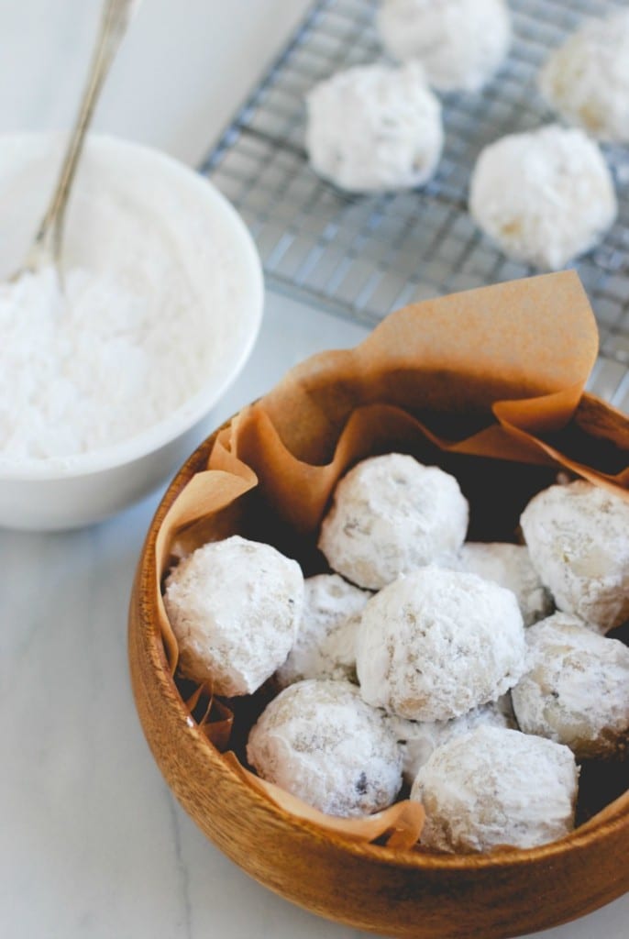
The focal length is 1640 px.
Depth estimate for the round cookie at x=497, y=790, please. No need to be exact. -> 13 inches
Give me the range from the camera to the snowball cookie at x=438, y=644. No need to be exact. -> 13 inches
